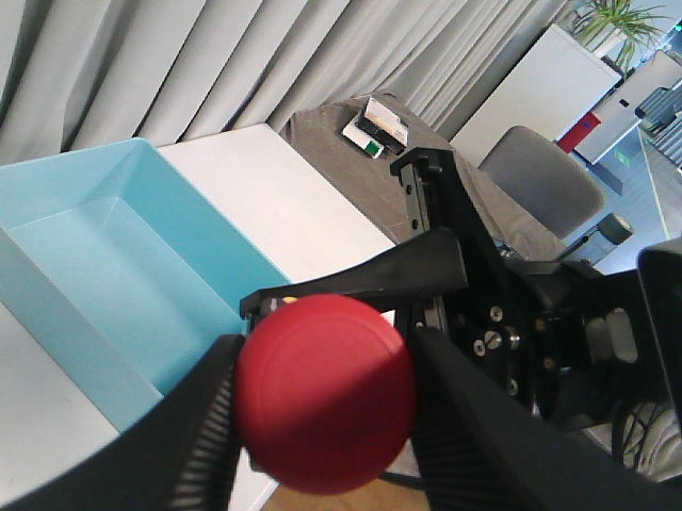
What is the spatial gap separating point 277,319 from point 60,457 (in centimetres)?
48.5

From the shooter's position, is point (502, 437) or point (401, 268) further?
point (401, 268)

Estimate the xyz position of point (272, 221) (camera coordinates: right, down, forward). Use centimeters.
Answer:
(-11.9, -1.7, 91.0)

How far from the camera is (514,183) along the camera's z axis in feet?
6.277

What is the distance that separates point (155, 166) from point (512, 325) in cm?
61.0

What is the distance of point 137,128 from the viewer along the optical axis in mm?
810

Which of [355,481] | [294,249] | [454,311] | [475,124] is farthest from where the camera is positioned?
[475,124]

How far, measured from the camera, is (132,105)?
716 millimetres

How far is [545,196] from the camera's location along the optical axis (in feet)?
6.178

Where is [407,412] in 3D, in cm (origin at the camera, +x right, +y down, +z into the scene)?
(1.3, 3.5, 10.1)

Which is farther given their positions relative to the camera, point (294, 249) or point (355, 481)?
point (294, 249)

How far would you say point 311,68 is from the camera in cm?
111.3

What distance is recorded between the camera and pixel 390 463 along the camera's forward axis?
10.0 cm

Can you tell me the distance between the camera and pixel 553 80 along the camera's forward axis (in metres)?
2.322

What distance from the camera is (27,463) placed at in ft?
1.517

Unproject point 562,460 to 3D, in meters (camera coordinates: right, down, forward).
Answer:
(0.029, 0.030, 0.069)

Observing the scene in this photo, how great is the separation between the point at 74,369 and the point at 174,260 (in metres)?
0.212

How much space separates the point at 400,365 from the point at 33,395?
518 millimetres

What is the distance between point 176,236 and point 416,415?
2.160 ft

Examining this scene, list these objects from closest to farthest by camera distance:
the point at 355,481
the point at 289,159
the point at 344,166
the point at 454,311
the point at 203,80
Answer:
1. the point at 355,481
2. the point at 454,311
3. the point at 203,80
4. the point at 289,159
5. the point at 344,166

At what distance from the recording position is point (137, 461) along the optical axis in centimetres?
6.9

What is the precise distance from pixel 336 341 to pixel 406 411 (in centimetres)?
1.9

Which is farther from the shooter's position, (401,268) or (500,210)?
(500,210)
